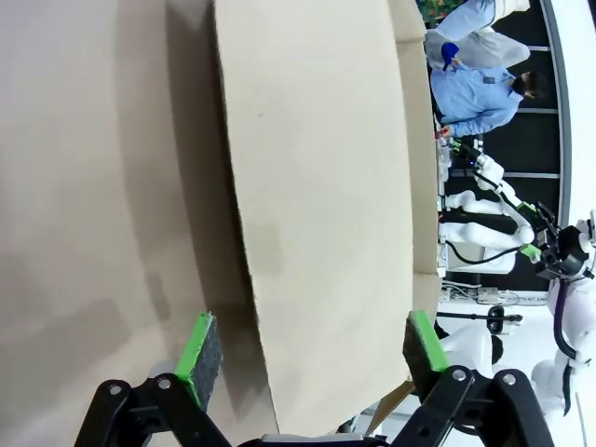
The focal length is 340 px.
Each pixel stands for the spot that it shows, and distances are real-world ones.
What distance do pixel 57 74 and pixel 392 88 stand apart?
0.627 ft

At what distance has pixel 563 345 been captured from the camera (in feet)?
1.70

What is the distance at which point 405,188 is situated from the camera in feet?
0.73

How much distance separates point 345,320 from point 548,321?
5206 millimetres

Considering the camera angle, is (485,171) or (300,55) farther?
(485,171)

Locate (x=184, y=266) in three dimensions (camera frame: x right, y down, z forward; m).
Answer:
(-0.061, 0.021, 0.175)

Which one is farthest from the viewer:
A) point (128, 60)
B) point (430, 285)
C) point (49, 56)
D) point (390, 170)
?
point (430, 285)

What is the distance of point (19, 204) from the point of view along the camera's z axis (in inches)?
3.68

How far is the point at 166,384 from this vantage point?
0.10m

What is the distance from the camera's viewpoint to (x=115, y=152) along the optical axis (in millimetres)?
133

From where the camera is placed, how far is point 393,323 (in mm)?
235

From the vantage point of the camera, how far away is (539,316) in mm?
3976

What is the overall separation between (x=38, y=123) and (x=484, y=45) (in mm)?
2807

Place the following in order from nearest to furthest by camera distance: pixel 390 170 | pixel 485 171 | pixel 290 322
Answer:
pixel 290 322 → pixel 390 170 → pixel 485 171

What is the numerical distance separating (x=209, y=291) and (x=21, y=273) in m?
0.11

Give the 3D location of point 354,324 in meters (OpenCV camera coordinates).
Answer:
(0.037, 0.062, 0.212)

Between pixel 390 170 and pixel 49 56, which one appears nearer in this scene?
pixel 49 56

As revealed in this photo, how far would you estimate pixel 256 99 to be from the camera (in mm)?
153

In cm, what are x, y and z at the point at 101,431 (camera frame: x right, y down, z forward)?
(-5.5, 5.7, 7.1)

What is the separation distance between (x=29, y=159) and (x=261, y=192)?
0.349ft

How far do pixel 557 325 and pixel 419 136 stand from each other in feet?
1.61

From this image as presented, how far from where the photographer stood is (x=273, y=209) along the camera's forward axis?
16.8cm

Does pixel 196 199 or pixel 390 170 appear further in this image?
pixel 390 170
